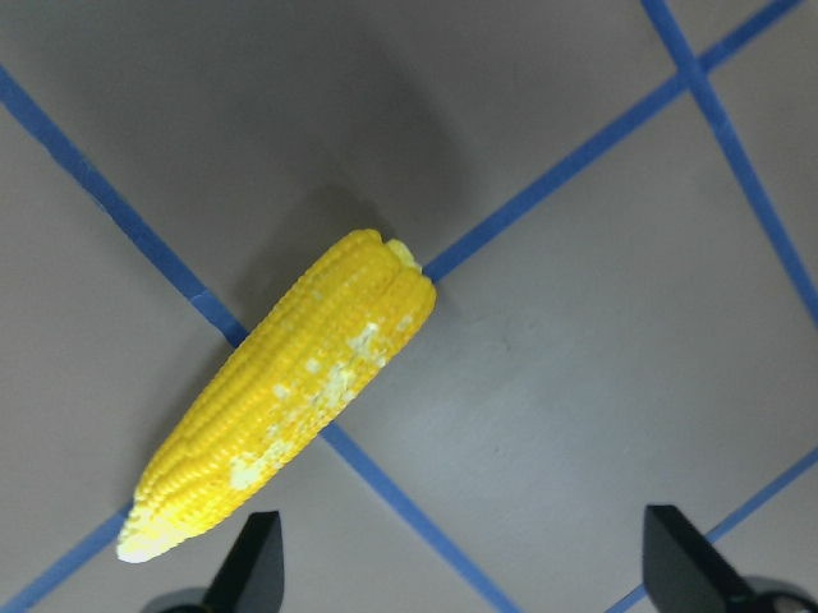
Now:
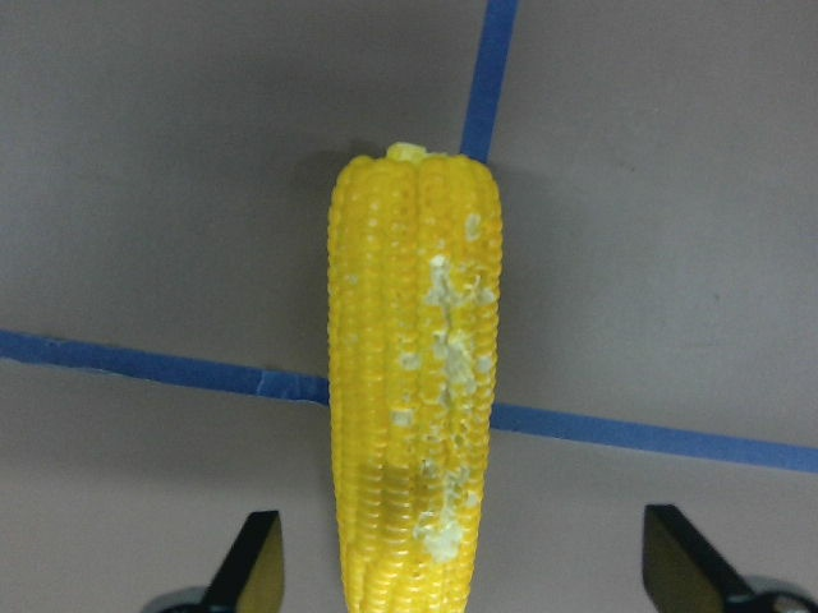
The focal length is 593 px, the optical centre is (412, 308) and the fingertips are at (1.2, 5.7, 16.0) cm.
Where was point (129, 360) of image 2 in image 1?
[127, 215]
